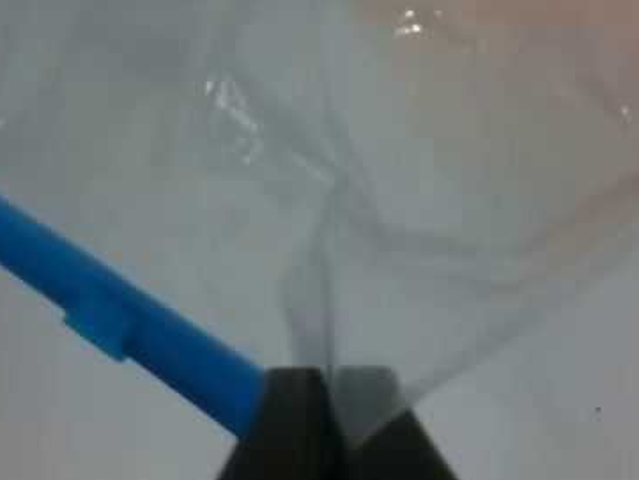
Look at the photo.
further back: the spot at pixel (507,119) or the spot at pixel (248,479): The spot at pixel (507,119).
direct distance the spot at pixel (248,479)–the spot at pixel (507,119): 159 millimetres.
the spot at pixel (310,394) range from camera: 108 millimetres.
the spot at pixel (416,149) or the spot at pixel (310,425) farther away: The spot at pixel (416,149).
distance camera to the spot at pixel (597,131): 227 millimetres.
